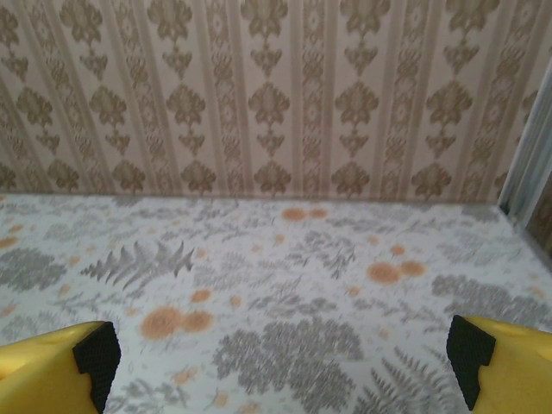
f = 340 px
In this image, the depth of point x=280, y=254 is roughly 48.1 cm.
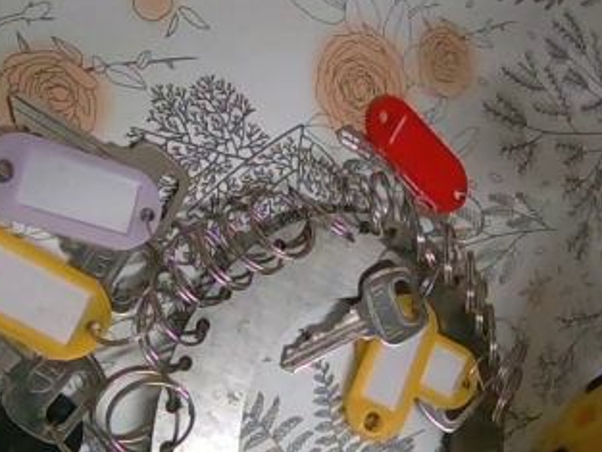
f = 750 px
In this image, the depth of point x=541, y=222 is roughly 30.1 cm.
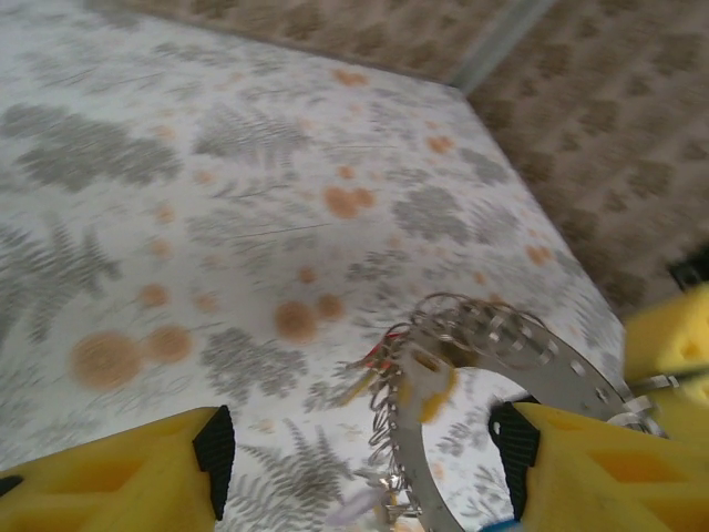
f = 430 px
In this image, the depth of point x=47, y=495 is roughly 6.0 cm.
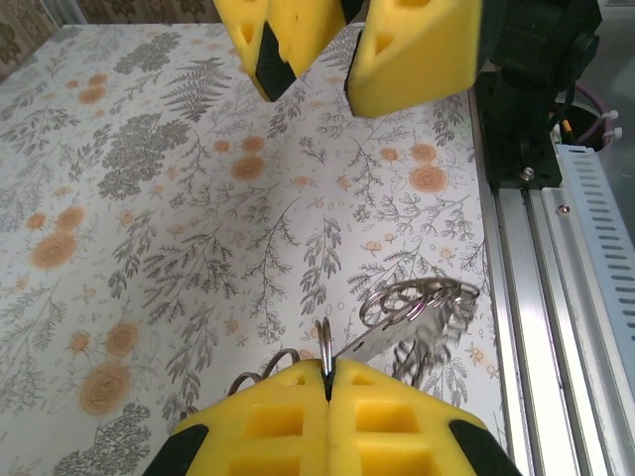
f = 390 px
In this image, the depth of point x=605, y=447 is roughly 26.1 cm.
